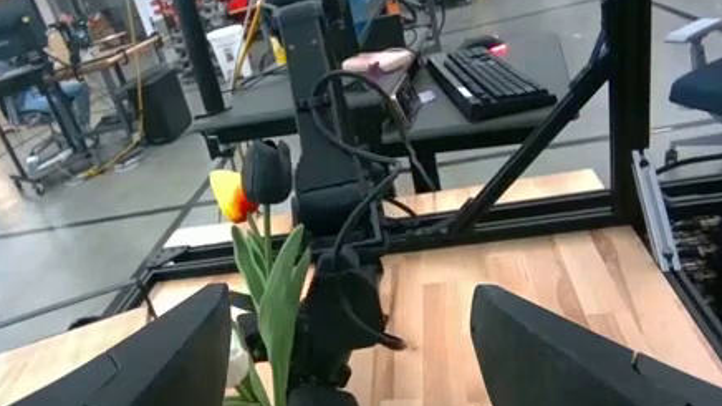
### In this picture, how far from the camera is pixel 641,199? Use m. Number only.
0.716

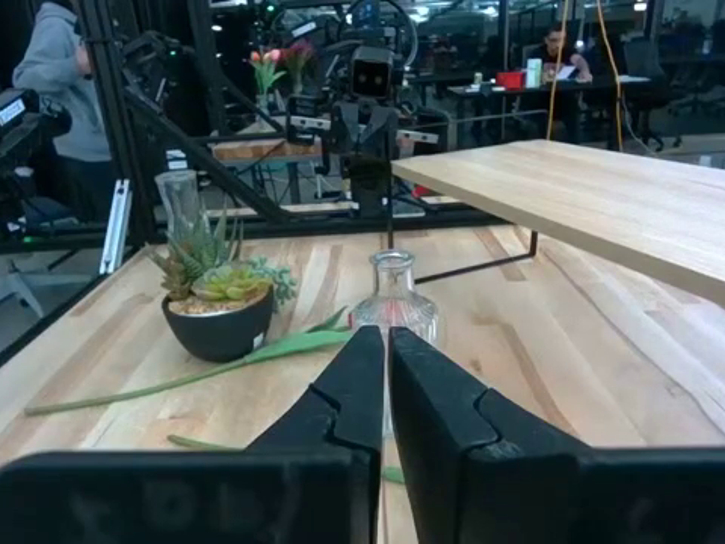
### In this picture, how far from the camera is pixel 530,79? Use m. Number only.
3.682

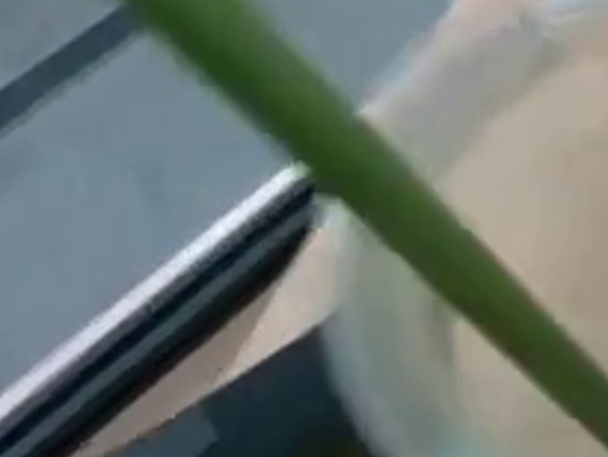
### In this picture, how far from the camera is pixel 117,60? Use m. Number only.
1.836

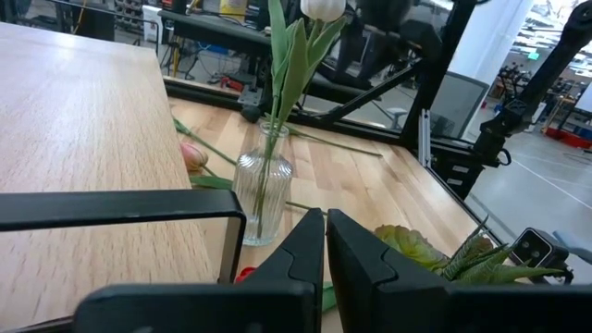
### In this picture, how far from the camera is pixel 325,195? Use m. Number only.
0.486

